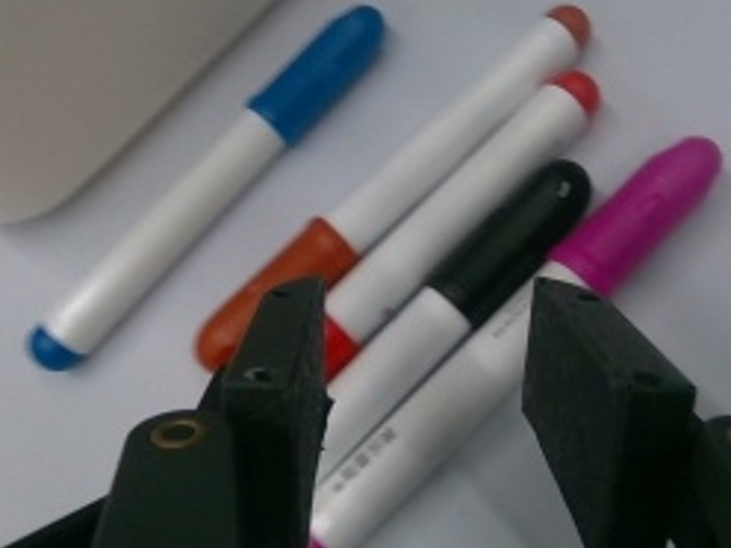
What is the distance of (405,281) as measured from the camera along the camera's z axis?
6.15 inches

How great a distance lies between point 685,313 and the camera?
15.1cm

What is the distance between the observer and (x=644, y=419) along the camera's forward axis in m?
0.070

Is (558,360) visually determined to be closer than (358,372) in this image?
Yes

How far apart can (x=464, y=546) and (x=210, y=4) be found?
15.7 cm

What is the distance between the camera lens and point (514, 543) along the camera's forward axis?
0.141 metres

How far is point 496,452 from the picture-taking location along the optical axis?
14.9cm

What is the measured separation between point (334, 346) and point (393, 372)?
0.016 meters

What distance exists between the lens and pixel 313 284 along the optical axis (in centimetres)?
10.3

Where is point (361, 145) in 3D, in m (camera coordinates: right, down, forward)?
(-0.001, -0.037, 0.185)

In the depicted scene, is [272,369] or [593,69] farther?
[593,69]

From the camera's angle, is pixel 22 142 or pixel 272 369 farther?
pixel 22 142

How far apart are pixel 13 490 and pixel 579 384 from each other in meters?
0.159

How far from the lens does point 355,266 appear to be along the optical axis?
0.160 meters

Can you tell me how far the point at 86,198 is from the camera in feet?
0.653

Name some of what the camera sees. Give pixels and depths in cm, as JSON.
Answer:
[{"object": "black marker", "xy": [508, 237], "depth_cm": 15.2}, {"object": "magenta marker", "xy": [641, 207], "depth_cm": 14.8}, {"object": "blue marker", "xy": [313, 75], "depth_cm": 18.1}]

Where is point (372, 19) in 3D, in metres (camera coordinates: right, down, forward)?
(0.002, -0.073, 0.185)
